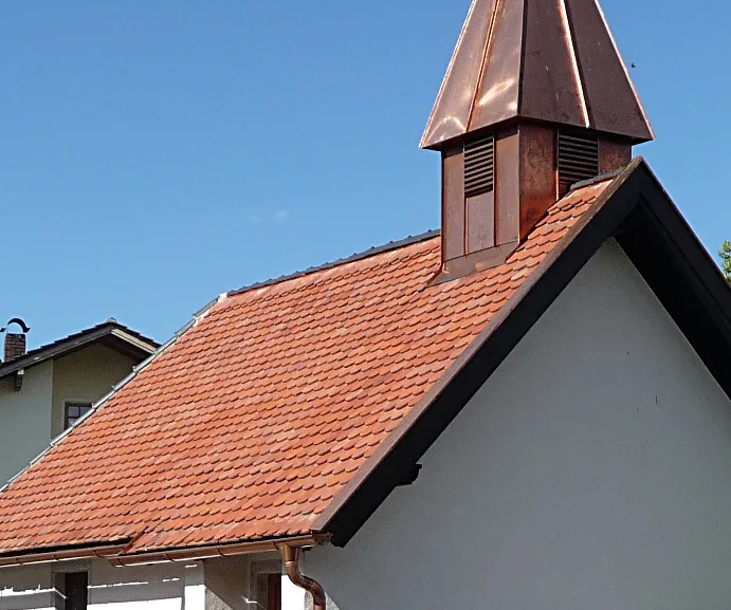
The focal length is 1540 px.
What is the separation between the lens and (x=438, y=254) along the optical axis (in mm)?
17037

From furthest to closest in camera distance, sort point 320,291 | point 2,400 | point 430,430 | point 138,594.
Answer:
point 2,400 > point 320,291 > point 138,594 > point 430,430

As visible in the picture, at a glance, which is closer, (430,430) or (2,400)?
(430,430)

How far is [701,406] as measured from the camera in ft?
53.0

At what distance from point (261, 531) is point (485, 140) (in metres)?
5.49

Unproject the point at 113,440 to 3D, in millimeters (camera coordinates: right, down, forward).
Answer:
(-3035, 1631, 18722)

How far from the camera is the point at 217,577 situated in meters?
14.4

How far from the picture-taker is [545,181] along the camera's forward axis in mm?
16049

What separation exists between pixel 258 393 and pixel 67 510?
277 centimetres

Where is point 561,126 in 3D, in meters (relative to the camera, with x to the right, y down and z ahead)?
(2.08, -1.90, 16.26)

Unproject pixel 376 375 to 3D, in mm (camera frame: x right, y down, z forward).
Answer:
(103, 685, 14930)

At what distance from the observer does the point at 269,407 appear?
631 inches

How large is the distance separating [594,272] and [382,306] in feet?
8.19

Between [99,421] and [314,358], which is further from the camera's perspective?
[99,421]

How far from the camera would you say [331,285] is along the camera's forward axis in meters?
18.5

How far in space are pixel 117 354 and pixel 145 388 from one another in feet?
45.9

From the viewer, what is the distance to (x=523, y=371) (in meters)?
14.6

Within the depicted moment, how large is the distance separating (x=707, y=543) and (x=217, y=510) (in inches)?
205

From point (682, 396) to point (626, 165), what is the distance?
2.49 meters

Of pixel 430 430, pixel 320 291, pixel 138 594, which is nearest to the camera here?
pixel 430 430

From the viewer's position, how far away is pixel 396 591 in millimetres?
13435

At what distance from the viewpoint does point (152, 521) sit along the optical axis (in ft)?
49.9
